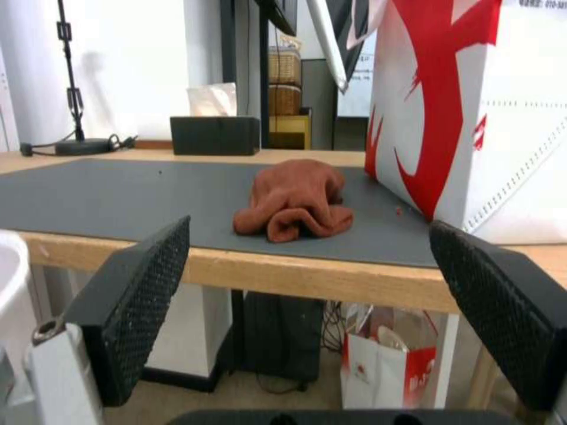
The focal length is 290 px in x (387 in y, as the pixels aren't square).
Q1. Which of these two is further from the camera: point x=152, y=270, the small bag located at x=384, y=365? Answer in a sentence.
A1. Ranking point x=152, y=270 and the small bag located at x=384, y=365 by depth, the farther comes out as the small bag located at x=384, y=365.

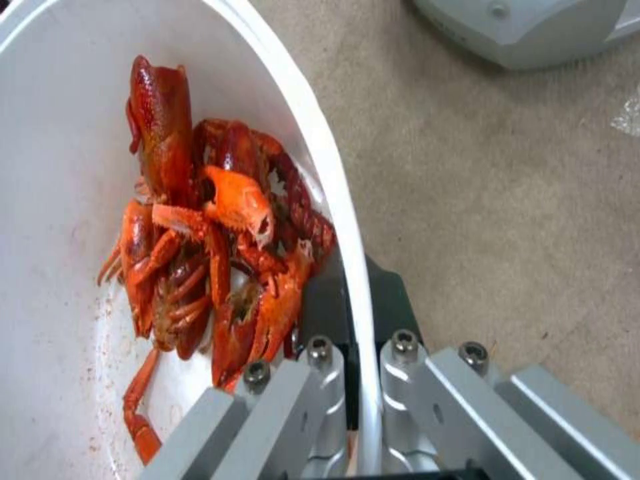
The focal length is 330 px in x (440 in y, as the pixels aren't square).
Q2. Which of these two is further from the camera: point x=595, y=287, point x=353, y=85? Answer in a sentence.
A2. Ranking point x=595, y=287 and point x=353, y=85 by depth, the farther comes out as point x=353, y=85.

